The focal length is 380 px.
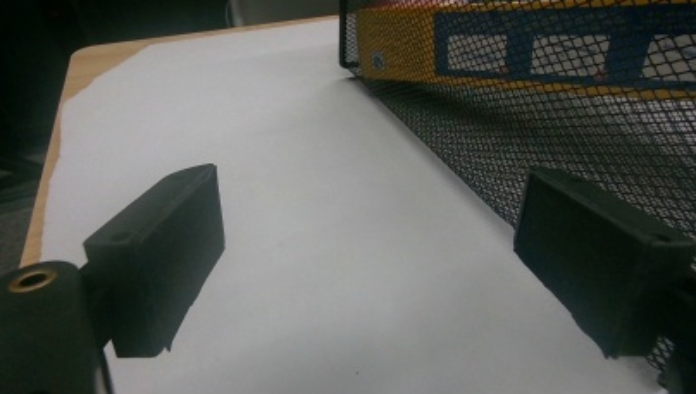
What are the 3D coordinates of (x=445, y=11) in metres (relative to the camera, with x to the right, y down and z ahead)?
(0.065, -0.125, 0.251)

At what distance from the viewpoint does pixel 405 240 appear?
19.9 cm

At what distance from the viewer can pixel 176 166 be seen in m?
0.243

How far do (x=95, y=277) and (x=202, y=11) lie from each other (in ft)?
5.468

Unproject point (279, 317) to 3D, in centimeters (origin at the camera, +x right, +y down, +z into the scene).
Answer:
(-3.0, 5.3, 16.4)

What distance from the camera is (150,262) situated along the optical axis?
0.069 m

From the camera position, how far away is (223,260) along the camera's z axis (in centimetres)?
18.6

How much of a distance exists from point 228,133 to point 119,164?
73 millimetres

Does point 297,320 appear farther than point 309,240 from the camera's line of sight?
No

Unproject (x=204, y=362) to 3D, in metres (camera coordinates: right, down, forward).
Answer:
(-0.057, 0.066, 0.148)

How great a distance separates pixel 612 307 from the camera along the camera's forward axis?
76 mm

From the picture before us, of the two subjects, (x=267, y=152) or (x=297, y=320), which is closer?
(x=297, y=320)

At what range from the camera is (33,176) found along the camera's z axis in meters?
1.099

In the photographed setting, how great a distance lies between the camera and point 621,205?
0.262 feet

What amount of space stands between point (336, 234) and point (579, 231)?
0.132 metres

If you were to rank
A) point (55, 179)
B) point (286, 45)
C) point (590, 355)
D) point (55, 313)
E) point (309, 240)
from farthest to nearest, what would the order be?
1. point (286, 45)
2. point (55, 179)
3. point (309, 240)
4. point (590, 355)
5. point (55, 313)

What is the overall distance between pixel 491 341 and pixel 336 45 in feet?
1.146

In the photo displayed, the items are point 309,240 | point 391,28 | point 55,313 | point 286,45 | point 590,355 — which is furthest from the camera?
point 286,45

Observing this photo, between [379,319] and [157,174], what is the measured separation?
166 mm

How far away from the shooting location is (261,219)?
208 millimetres

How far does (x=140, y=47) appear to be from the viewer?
406 millimetres

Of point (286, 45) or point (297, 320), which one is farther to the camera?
point (286, 45)

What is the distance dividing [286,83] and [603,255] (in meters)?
0.304
